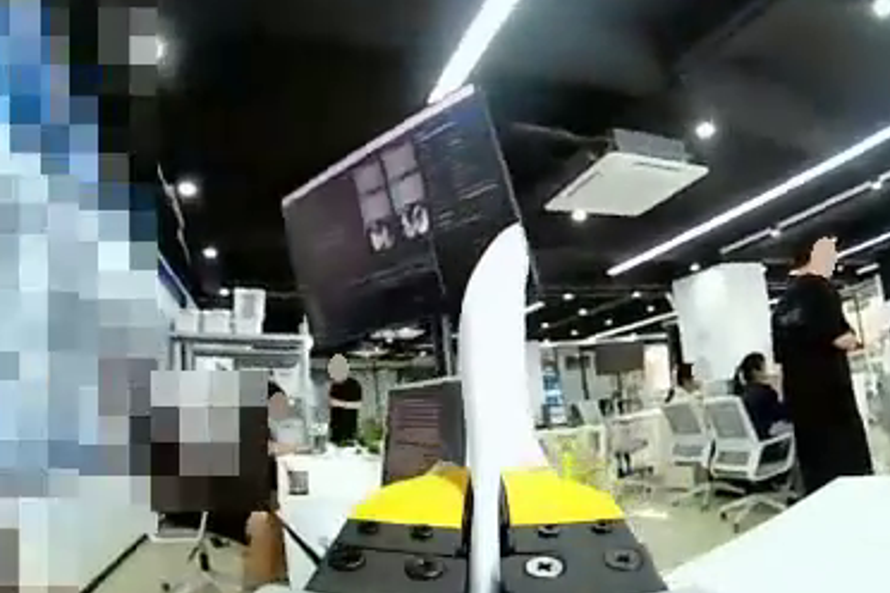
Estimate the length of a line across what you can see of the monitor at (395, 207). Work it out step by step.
Real size ≈ 34.4 cm
Endpoints: (375, 143), (430, 316)
Apparent size = √((430 − 375)² + (316 − 143)²) = 182 px
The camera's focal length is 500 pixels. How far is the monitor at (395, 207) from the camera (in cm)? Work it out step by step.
Distance = focal length × real size ÷ apparent size = 500 × 34.4 ÷ 182 = 94.5 cm
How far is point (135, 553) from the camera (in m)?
2.370
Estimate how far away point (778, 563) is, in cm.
56.7
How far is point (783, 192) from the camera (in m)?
4.034
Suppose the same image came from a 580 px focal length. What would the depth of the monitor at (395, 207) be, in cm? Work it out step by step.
Distance = focal length × real size ÷ apparent size = 580 × 34.4 ÷ 182 = 109.6 cm
